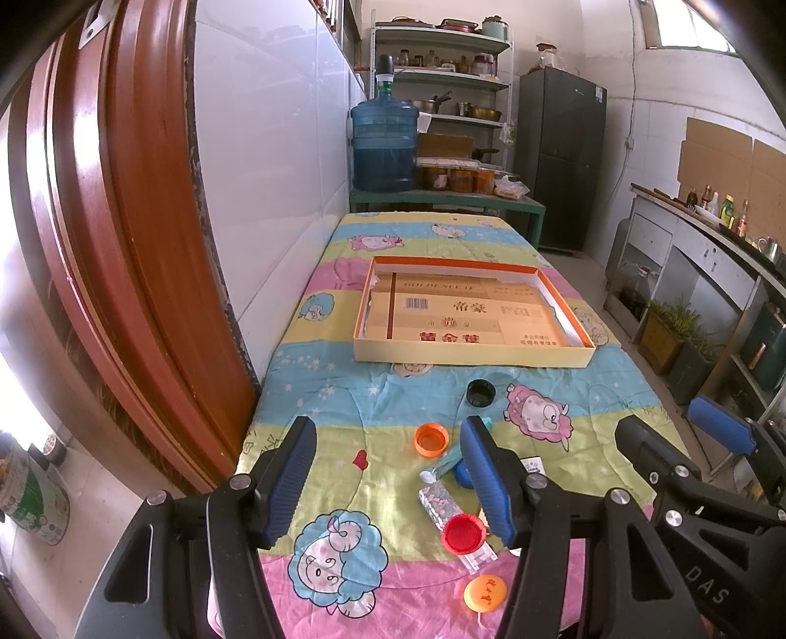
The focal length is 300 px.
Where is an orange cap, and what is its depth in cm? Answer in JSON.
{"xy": [432, 438], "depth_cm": 26.4}
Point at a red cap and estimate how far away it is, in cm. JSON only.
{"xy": [462, 536], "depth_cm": 16.8}
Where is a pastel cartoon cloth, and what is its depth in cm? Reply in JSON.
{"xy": [388, 577], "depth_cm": 16.8}
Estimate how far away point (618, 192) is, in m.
1.582
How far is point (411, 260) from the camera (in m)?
0.499
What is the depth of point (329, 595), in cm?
15.3
